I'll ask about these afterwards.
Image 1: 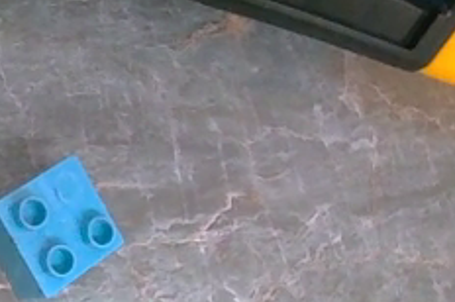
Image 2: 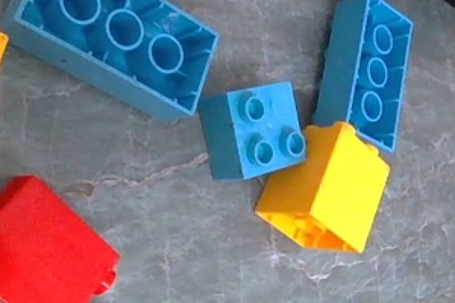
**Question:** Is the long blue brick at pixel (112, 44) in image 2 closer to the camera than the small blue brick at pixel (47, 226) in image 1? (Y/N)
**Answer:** Y

